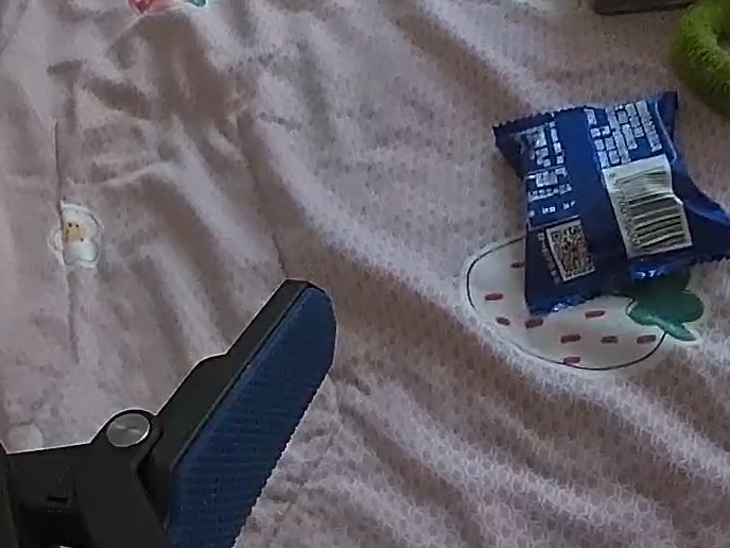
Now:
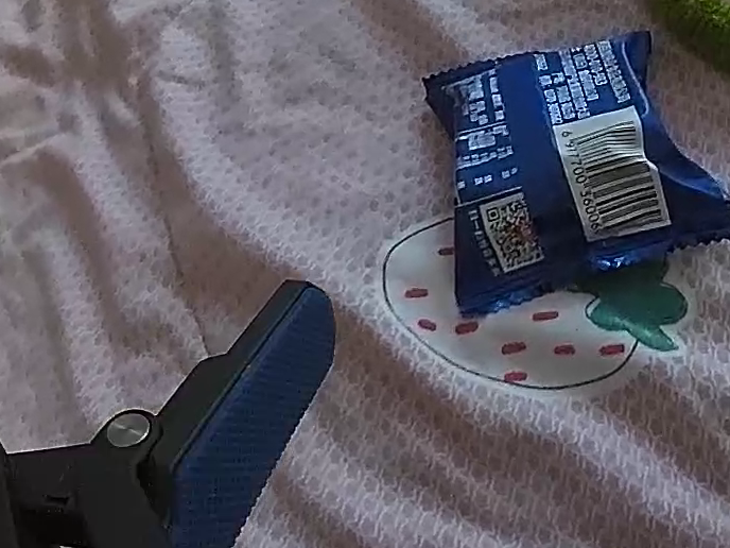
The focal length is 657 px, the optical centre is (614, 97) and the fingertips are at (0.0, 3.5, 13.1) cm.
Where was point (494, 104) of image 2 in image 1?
[555, 151]
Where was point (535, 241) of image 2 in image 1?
[588, 257]
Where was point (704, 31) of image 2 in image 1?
[720, 92]
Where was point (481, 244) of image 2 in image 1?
[546, 259]
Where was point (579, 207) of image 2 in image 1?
[623, 232]
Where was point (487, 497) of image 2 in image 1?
[548, 452]
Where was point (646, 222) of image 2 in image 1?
[673, 243]
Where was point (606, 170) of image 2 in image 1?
[643, 203]
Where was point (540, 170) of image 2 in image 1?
[593, 203]
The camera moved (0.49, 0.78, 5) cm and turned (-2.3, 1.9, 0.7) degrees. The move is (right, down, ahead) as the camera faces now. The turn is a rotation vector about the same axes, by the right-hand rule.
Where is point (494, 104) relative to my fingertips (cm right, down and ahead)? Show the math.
Same point in image 1: (555, 151)
Lens distortion: small
Without the rotation = (555, 151) rotated by (2.3, -1.9, -0.7) degrees = (534, 126)
Disparity in x = 534 - 494 = 40 px
Pixels from centre = 534 - 614 = -80 px
Depth = (focal length * move right - pixels from centre * move ahead) / disparity = (657 * 0.49 - (-80) * 5) / 40 = (321.93 - (-400)) / 40 = 721.93 / 40 = 18.0 cm
Right of the camera = (x - centre x) * depth / focal length = (494 - 614) * 18.0 / 657 = -3.3 cm
Down from the camera = (y - centre y) * depth / focal length = (104 - 97) * 18.0 / 657 = 0.2 cm
Offset = (right, down, depth) - fingertips = (-3.3, 0.2, 18.0) - (0.0, 3.5, 13.1) = (-3.3, -3.3, 4.9) cm
Between the fingers? no
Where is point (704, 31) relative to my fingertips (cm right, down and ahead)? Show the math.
Same point in image 1: (720, 92)
Lens distortion: small
Without the rotation = (720, 92) rotated by (2.3, -1.9, -0.7) degrees = (698, 65)
Disparity in y = 65 - 31 = 34 px
Pixels from centre = 65 - 97 = -32 px
Depth = (focal length * move down - pixels from centre * move ahead) / disparity = (657 * 0.78 - (-32) * 5) / 34 = (512.46 - (-160)) / 34 = 672.46 / 34 = 19.8 cm
Right of the camera = (x - centre x) * depth / focal length = (704 - 614) * 19.8 / 657 = 2.7 cm
Down from the camera = (y - centre y) * depth / focal length = (31 - 97) * 19.8 / 657 = -2.0 cm
Offset = (right, down, depth) - fingertips = (2.7, -2.0, 19.8) - (0.0, 3.5, 13.1) = (2.7, -5.5, 6.7) cm
Between the fingers? no
